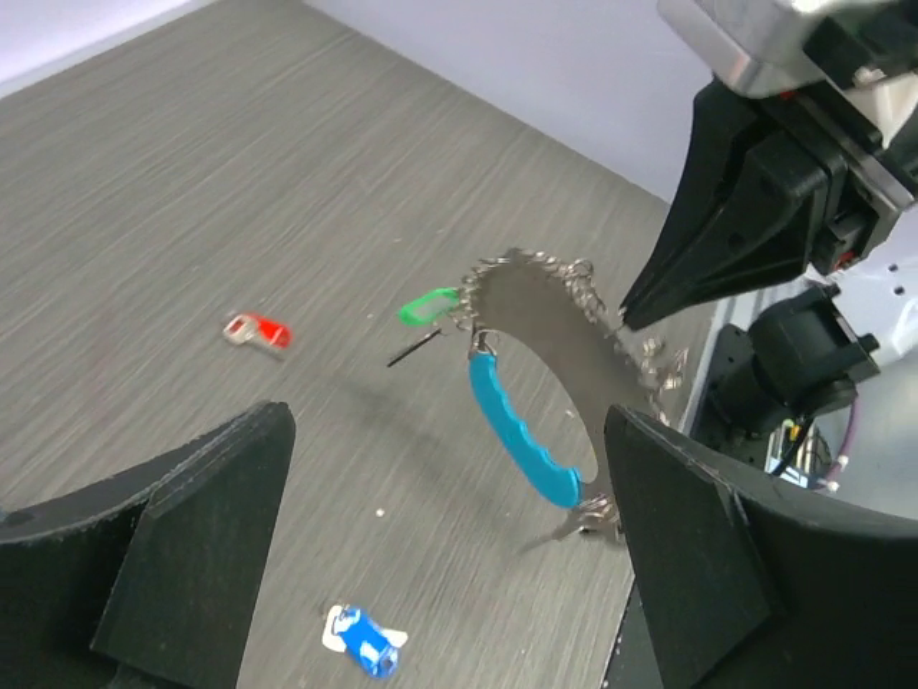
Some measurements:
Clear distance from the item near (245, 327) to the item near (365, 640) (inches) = 7.7 inches
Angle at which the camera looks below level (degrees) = 54°
